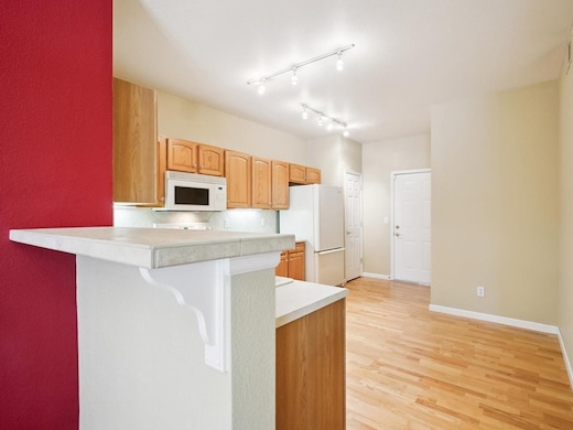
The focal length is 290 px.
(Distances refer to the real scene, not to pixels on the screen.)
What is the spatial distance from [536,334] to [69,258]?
398cm

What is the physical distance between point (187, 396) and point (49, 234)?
56cm

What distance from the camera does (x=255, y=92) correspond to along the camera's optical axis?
338 centimetres

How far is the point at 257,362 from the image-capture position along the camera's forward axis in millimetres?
682

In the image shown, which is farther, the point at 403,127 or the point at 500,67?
the point at 403,127

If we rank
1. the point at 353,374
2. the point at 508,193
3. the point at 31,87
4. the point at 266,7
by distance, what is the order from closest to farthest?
the point at 31,87, the point at 266,7, the point at 353,374, the point at 508,193

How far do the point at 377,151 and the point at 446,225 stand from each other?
2.47 meters

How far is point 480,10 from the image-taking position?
74.5 inches

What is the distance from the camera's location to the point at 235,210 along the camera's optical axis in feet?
13.9

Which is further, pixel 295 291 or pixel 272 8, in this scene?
pixel 272 8

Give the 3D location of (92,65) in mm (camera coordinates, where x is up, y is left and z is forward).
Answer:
(602, 776, 1234)

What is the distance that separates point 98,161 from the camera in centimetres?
125

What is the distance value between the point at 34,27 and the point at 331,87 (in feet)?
8.62

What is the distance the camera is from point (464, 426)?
1694 mm

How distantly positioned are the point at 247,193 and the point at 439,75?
2.61m

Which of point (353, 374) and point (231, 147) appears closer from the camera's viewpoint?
point (353, 374)

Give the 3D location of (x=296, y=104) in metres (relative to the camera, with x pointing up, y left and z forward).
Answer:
(1.42, -0.15, 3.73)

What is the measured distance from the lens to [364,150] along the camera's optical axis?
580cm

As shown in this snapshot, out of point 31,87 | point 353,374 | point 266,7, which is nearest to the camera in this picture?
point 31,87

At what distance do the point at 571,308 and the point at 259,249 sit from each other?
2.80 metres

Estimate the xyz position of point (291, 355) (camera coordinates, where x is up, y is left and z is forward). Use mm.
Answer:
(-493, -22, 1030)

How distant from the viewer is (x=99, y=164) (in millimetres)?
1251

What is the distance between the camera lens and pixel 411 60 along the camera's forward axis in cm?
255
